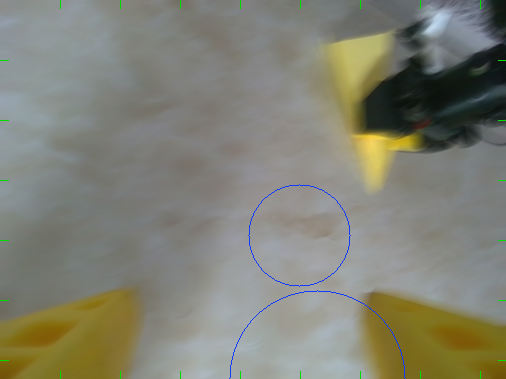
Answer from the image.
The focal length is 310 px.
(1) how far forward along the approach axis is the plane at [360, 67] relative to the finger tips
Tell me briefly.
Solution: 338 millimeters.
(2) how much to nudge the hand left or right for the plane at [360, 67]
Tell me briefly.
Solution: 134 millimeters right, more or less.
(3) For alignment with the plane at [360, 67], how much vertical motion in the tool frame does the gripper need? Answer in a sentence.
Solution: Move 43 millimeters up.
